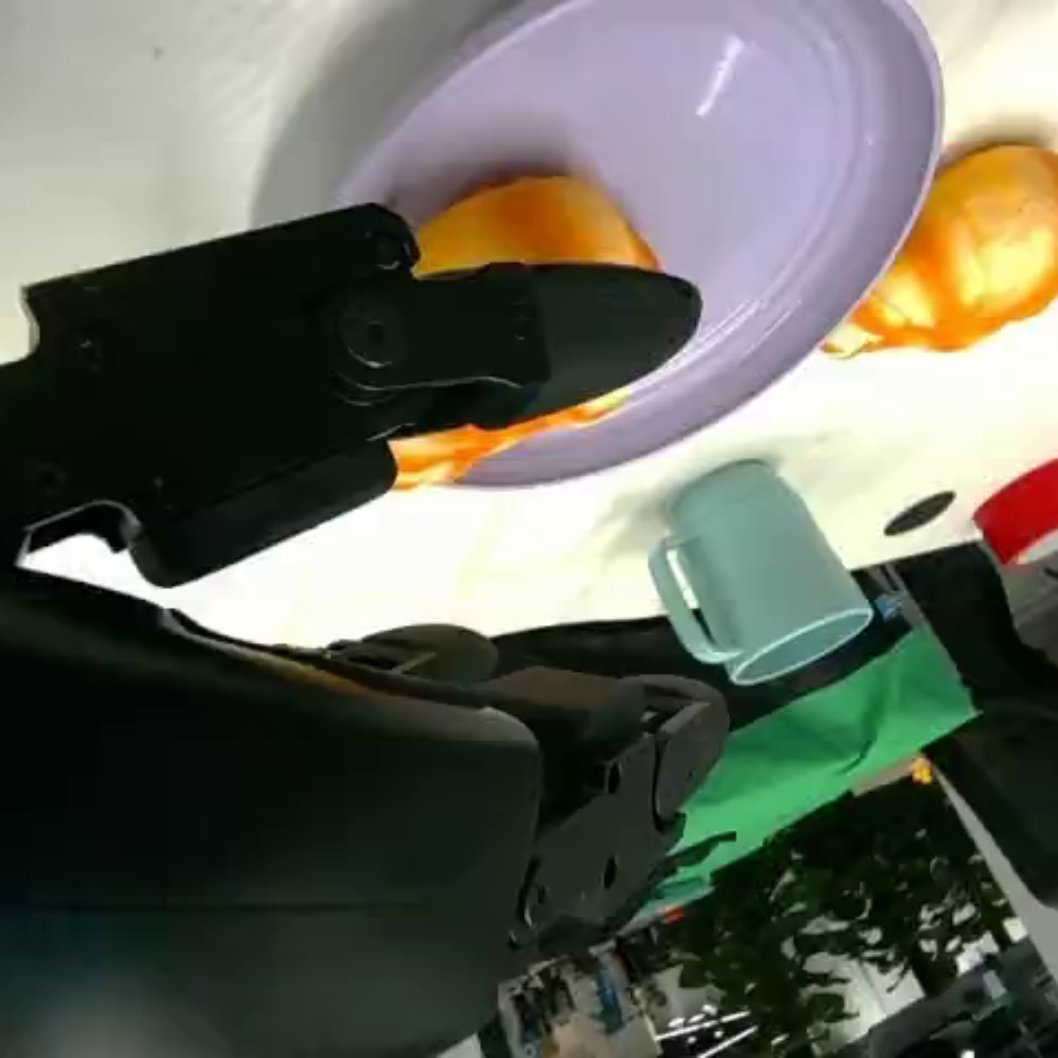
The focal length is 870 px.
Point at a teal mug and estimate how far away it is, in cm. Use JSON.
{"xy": [776, 596], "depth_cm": 41.4}
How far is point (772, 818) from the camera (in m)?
1.144
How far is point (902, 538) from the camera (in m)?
0.653
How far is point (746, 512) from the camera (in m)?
0.433
